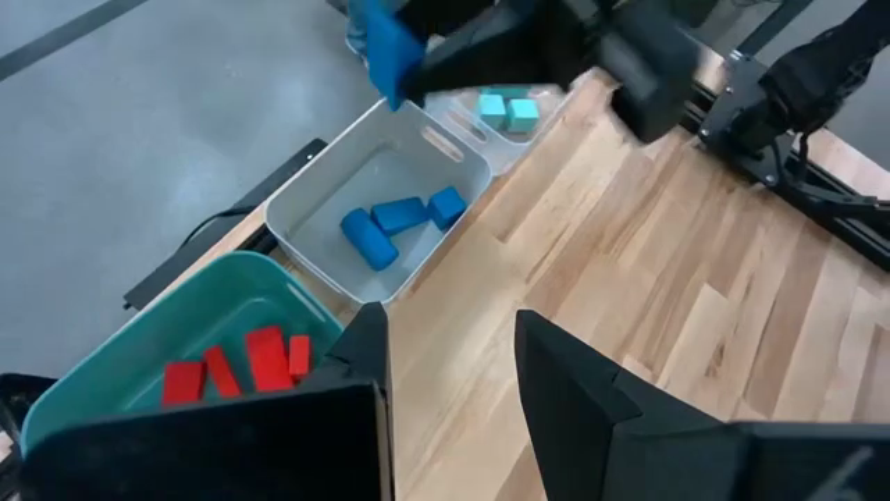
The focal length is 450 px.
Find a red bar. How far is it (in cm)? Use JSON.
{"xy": [184, 373], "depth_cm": 38.3}
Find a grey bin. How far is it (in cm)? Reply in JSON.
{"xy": [397, 157], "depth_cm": 51.8}
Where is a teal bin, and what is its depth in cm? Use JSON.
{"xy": [242, 297], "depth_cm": 42.2}
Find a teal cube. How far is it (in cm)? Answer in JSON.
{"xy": [523, 116], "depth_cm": 54.6}
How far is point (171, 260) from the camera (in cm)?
75.9
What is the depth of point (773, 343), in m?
0.534
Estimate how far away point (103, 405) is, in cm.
36.1
